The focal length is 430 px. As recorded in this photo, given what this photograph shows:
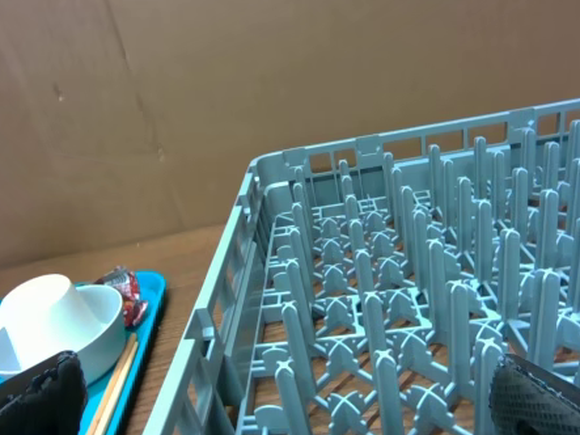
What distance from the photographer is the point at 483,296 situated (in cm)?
37.1

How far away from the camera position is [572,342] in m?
0.292

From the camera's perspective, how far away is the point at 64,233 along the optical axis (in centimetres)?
63.9

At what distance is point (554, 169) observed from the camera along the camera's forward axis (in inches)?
18.67

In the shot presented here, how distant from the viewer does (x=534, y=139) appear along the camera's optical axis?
0.493 meters

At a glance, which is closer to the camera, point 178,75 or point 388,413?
point 388,413

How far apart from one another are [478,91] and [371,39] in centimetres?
16.8

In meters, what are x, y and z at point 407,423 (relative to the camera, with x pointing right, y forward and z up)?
(0.077, 0.275, -0.134)

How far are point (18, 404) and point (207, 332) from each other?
0.160 metres

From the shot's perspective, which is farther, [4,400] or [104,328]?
[104,328]

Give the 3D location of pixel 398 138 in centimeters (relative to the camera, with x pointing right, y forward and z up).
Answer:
(13.3, 52.3, 9.7)

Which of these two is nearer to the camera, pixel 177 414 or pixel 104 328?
pixel 177 414

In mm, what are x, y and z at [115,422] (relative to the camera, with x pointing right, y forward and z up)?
(-131, 315, -154)

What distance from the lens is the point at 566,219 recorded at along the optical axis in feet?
1.448

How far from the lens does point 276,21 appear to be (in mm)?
531

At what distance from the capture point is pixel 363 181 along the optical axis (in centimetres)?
54.9

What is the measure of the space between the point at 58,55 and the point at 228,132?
233 mm

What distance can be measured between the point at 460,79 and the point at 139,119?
0.438m

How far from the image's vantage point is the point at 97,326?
15.08 inches

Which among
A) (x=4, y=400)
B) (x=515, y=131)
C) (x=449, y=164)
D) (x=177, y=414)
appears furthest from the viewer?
(x=515, y=131)

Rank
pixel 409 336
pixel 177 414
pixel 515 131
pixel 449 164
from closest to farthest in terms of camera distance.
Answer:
pixel 177 414 → pixel 409 336 → pixel 449 164 → pixel 515 131

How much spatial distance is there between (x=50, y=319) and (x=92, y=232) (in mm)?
312

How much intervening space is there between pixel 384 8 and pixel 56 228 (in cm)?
55.6
